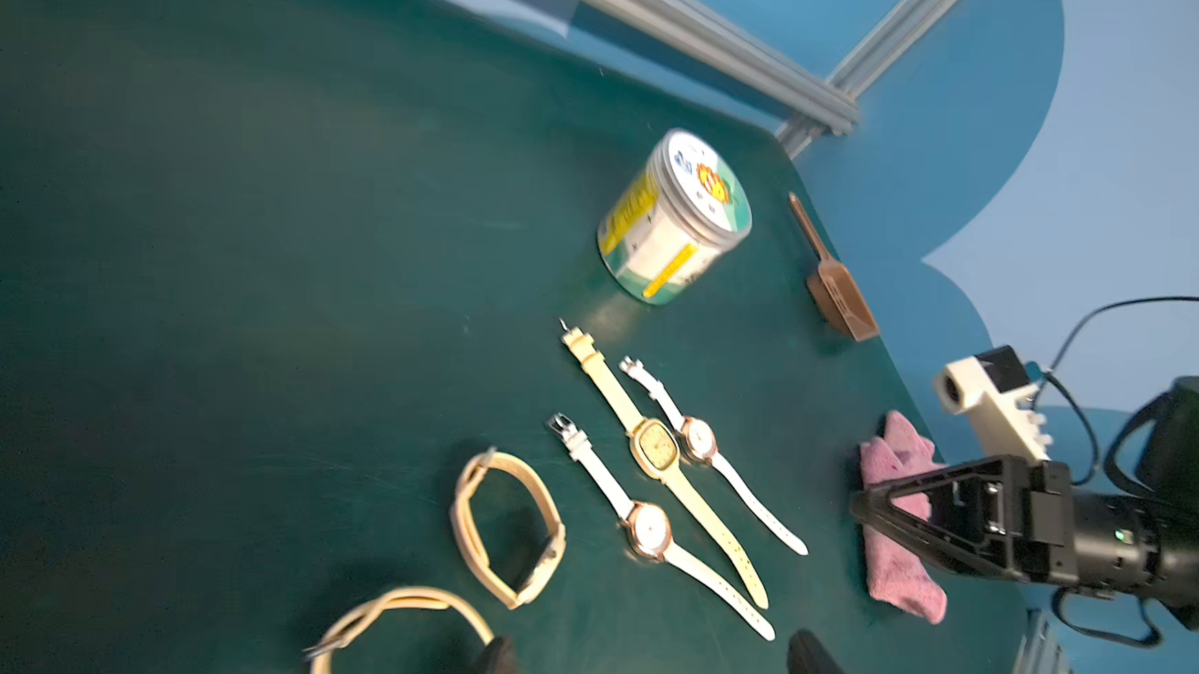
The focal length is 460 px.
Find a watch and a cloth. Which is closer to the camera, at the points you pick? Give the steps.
Watch: pixel (695, 433), depth ≈ 33.2 cm
Cloth: pixel (883, 456), depth ≈ 45.5 cm
Depths: 33.2 < 45.5
Closer: watch
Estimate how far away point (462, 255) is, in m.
0.277
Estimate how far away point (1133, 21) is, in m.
0.467
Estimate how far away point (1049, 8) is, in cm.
50.6
